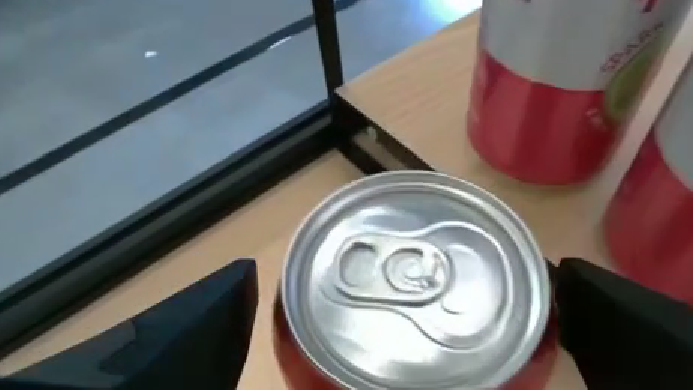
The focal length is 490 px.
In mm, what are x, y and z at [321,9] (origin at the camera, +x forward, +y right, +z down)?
(210, -11, -80)

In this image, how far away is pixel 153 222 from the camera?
0.251 meters

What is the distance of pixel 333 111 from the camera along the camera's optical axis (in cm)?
27.0

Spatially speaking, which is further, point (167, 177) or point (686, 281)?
point (167, 177)

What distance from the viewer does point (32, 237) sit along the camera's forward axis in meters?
1.244

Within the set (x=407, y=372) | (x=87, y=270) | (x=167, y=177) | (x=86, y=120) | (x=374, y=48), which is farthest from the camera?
(x=374, y=48)

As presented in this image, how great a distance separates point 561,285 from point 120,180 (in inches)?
55.09

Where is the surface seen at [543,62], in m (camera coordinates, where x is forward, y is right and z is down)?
(0.153, 0.063, -0.042)

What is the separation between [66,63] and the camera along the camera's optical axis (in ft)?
5.554

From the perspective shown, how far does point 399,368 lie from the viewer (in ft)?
0.281

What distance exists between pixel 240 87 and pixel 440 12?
0.815 metres

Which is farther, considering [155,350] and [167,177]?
[167,177]

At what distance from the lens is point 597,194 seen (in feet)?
0.636

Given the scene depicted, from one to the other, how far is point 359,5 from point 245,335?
1.953 metres

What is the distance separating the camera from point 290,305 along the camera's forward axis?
97 mm

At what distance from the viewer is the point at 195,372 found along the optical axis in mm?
75

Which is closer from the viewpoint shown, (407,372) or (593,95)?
(407,372)

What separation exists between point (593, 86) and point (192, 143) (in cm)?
135.7

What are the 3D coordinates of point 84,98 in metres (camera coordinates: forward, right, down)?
(1.568, -0.842, -0.311)

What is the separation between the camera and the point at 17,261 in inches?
47.35

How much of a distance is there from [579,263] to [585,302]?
0.037 ft

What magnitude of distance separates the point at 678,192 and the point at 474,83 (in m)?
0.086

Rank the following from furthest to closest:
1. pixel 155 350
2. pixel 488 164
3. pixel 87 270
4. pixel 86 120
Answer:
pixel 86 120
pixel 87 270
pixel 488 164
pixel 155 350
